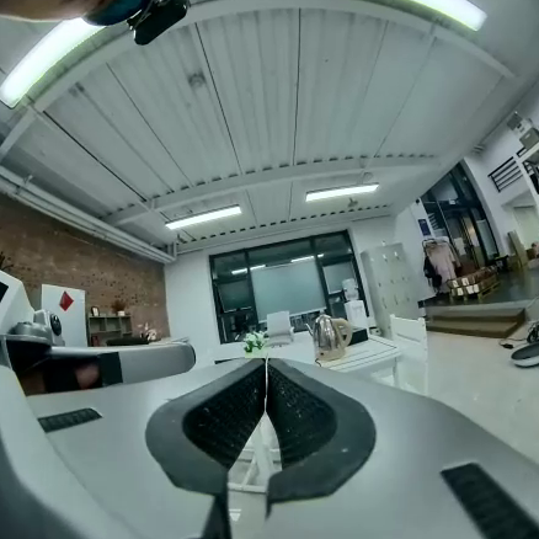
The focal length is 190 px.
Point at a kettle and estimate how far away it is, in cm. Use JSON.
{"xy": [331, 343], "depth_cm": 81.2}
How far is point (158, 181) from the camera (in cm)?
215.5
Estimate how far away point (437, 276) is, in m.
3.444
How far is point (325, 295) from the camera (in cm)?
423.7
